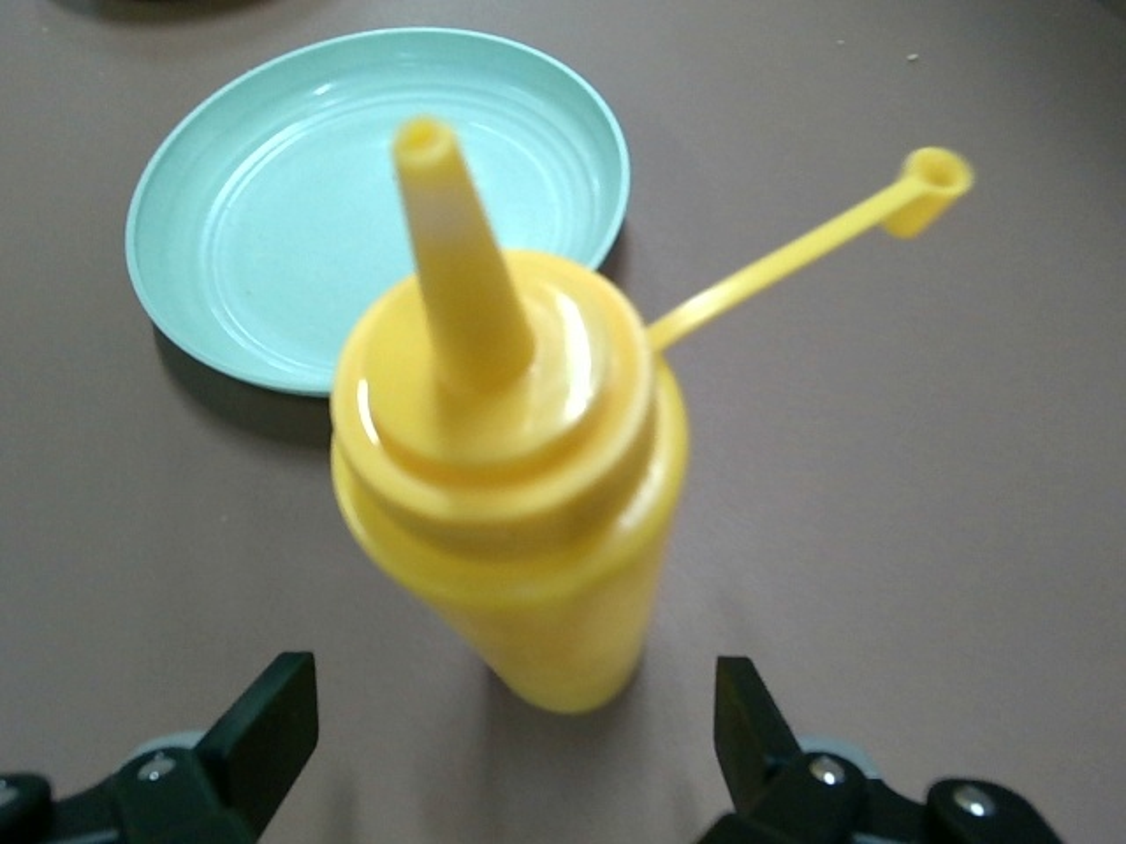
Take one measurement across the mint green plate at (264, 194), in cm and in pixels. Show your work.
Real span ≈ 19.7 cm
Edge pixels: (140, 303), (591, 88)
Apparent span = √((591 − 140)² + (303 − 88)²) = 500 px
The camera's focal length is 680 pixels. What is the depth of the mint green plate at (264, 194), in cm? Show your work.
Distance = focal length × real span / apparent span = 680 × 19.7 / 500 = 26.8 cm
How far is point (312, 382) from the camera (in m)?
0.231
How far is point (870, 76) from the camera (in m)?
0.328
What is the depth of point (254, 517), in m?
0.233
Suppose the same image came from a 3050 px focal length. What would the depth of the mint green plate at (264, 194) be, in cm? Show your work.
Distance = focal length × real span / apparent span = 3050 × 19.7 / 500 = 120.2 cm
